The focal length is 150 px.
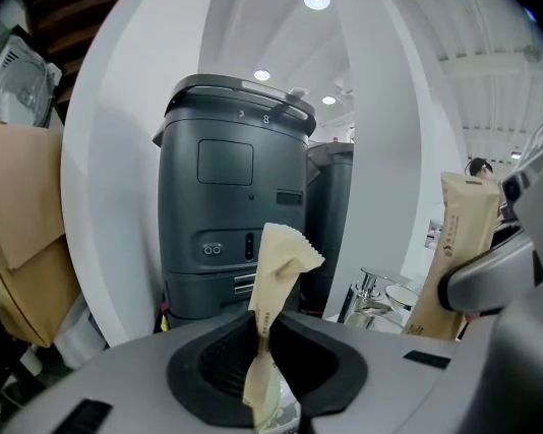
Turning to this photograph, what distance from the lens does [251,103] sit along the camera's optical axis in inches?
16.10

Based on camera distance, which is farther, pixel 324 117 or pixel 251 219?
pixel 324 117

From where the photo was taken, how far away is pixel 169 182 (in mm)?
378

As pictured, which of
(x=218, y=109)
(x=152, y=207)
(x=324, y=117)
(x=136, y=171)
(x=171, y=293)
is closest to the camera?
(x=218, y=109)

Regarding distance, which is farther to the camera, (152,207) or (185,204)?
(152,207)

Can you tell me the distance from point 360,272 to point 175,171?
675 mm

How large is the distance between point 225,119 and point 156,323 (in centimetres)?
87.7

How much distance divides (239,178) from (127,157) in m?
0.404

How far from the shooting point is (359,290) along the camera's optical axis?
0.518 feet

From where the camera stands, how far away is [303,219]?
23.33 inches

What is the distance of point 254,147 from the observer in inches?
17.48

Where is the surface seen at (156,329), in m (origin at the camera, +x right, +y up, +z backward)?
(-0.525, -0.506, -0.474)

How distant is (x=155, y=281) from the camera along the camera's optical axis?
0.596 m

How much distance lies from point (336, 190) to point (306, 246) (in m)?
0.774

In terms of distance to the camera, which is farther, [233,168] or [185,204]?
[233,168]

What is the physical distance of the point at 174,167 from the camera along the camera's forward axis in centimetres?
37.2

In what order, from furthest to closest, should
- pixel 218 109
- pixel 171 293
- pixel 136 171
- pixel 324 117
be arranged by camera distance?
1. pixel 324 117
2. pixel 136 171
3. pixel 171 293
4. pixel 218 109

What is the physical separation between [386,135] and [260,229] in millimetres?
501

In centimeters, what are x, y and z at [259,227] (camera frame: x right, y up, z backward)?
(-3.7, -3.2, -48.5)

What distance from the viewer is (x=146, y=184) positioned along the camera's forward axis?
0.581 m

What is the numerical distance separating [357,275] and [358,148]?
18.03 inches

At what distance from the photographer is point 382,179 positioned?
426 mm

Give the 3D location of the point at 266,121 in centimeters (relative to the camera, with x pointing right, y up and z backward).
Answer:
(-1.1, 30.3, -45.2)
